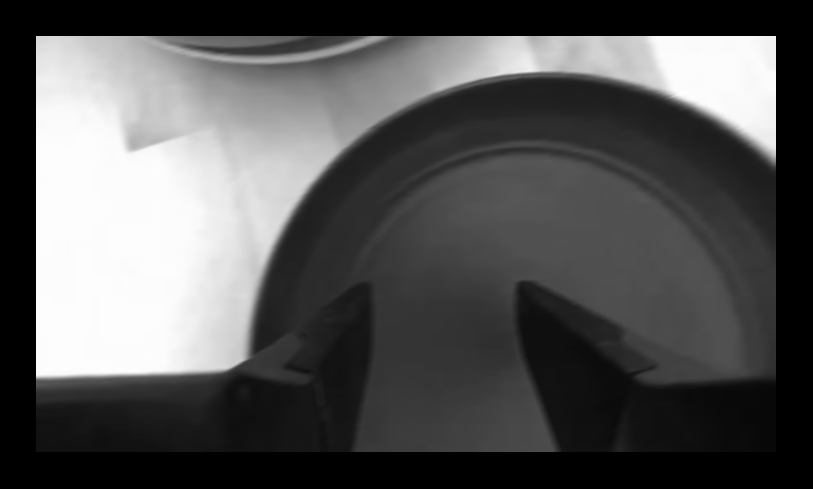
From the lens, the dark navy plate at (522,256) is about 14.3 cm away.
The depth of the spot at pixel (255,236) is 16.0 cm.
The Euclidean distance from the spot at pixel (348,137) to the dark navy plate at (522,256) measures 8.7 cm.
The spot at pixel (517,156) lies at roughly 14.5 cm from the camera.
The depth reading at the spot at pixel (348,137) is 16.1 cm.
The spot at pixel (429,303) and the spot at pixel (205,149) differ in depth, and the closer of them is the spot at pixel (429,303).
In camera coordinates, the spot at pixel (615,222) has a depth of 14.1 cm.
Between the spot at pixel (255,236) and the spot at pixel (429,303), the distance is 8.0 cm.
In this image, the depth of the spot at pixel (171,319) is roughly 15.9 cm.
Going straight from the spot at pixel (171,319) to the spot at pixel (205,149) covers 7.5 cm.
